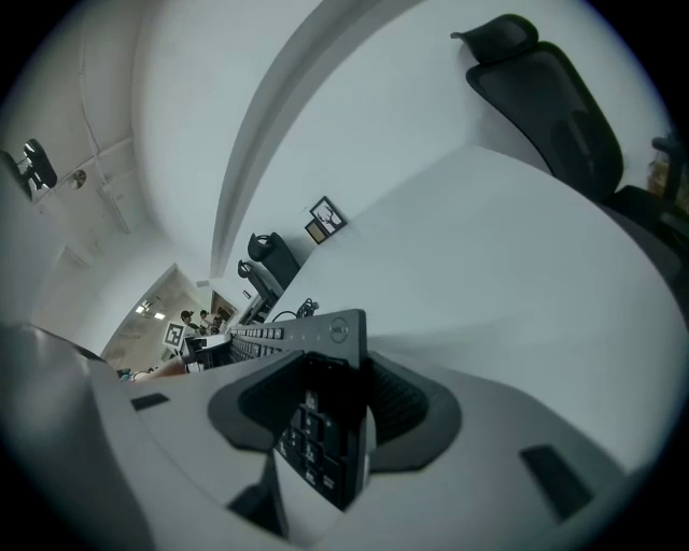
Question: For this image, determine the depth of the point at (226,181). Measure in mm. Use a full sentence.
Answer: In this image, the depth of the point at (226,181) is roughly 785 mm.

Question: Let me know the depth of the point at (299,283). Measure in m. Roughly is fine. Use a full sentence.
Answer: From where the picture was taken, the point at (299,283) is about 0.71 m away.

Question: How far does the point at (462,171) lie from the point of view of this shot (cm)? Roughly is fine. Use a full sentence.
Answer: From the lens, the point at (462,171) is about 31 cm away.

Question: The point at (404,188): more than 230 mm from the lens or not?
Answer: yes

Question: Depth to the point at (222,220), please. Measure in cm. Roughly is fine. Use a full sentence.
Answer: Along the camera's viewing axis, the point at (222,220) is 114 cm out.

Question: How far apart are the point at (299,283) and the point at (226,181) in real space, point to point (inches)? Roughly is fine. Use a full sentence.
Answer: The segment joining the point at (299,283) and the point at (226,181) has a length of 31 in.

